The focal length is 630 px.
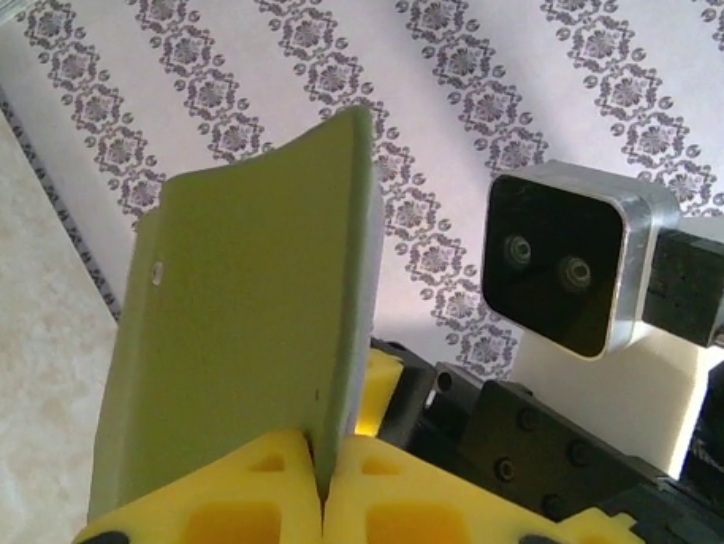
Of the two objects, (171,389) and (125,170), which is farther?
(125,170)

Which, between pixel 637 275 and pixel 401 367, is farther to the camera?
pixel 401 367

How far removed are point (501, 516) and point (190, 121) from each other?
0.719 m

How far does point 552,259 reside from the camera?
0.543 feet

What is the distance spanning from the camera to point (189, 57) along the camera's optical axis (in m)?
0.715

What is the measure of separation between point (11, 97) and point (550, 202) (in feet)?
2.540

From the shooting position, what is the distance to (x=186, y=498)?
7.2 centimetres

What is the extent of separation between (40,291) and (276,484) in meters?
0.579

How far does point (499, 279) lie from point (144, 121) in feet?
2.137

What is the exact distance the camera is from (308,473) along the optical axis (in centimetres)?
7.9

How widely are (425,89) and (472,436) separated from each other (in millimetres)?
576

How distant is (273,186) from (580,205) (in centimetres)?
8.6

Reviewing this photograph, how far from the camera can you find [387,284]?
0.727 meters

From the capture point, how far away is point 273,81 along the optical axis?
0.711 meters

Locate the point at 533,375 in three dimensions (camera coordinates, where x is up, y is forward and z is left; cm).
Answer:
(-3.0, 18.7, -5.0)

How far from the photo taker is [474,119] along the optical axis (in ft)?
2.293

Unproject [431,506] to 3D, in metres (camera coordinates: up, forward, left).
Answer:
(-0.027, 0.074, -0.008)

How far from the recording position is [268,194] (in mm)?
106

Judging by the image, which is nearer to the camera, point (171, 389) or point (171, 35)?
point (171, 389)

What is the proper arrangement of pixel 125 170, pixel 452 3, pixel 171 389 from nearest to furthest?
1. pixel 171 389
2. pixel 452 3
3. pixel 125 170

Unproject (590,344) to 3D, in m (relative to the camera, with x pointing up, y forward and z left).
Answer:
(-0.018, 0.161, -0.057)

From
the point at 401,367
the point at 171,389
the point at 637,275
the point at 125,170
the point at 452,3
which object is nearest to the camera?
the point at 171,389

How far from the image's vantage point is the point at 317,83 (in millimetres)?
708
